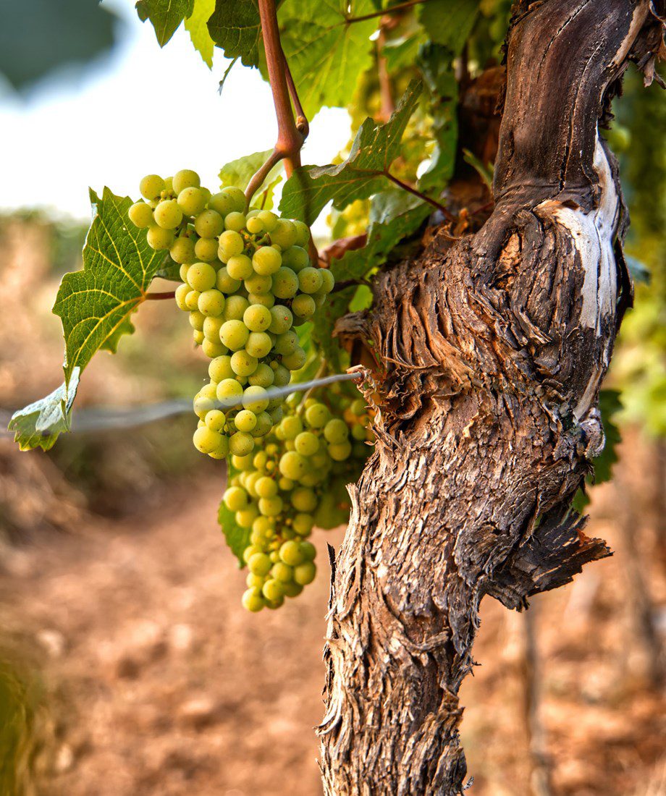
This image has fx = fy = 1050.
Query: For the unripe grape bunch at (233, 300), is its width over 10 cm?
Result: No
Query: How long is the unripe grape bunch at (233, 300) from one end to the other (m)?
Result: Estimated 0.141 m.
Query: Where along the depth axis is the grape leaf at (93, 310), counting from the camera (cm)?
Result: It's roughly 57.8 cm from the lens.
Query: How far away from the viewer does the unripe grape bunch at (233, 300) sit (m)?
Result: Around 0.541 m.
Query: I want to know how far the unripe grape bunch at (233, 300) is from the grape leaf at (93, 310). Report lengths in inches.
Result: Best guess: 3.5 in.
